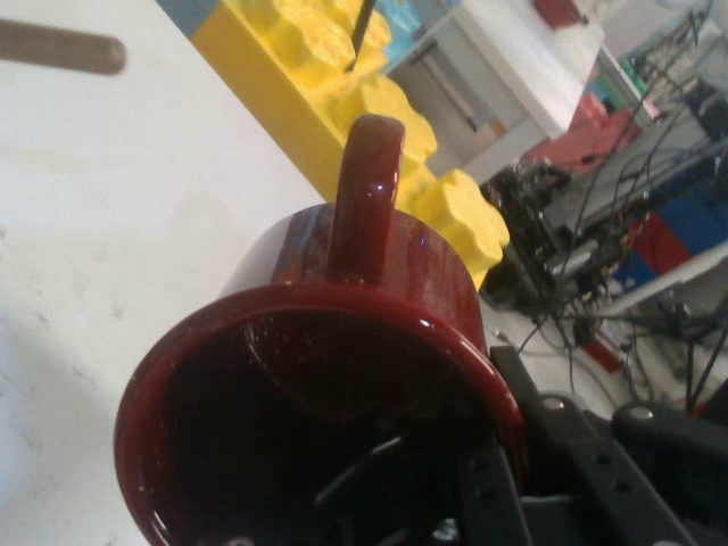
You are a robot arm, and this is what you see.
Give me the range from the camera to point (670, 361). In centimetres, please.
306 centimetres
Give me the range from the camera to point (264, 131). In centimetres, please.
52 centimetres
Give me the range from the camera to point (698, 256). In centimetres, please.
269 centimetres
